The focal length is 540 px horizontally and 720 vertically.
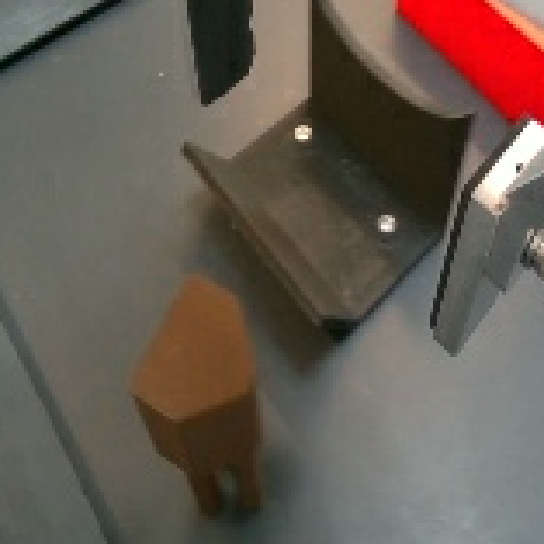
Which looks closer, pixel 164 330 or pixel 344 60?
pixel 164 330

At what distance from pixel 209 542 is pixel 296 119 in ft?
0.69

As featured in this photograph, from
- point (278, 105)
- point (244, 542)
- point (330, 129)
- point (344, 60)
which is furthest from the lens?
point (278, 105)

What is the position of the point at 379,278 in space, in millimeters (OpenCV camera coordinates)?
(62, 3, 307)

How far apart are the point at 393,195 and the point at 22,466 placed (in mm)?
229

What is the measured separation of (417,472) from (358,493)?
0.100 feet

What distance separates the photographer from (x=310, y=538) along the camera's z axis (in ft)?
0.83

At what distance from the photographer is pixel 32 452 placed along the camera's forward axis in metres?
0.26

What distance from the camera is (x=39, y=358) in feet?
1.00

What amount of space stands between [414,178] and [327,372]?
0.10 m

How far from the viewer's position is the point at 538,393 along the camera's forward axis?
0.908ft

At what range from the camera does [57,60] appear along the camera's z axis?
0.42 meters

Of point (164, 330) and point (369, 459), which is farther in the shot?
point (369, 459)

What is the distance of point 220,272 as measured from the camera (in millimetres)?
323

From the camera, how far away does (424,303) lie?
0.30 m

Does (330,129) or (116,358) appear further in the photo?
(330,129)

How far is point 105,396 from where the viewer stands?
292mm

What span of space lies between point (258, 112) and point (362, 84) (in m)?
0.09

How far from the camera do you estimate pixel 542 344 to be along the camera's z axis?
0.29m

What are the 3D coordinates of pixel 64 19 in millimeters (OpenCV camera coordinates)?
(-160, -147, 427)

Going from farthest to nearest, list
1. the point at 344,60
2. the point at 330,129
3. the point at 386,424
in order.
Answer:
the point at 330,129 > the point at 344,60 > the point at 386,424

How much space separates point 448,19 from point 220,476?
0.927 ft

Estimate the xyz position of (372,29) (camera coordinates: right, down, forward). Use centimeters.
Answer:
(7.8, -14.1, 41.5)
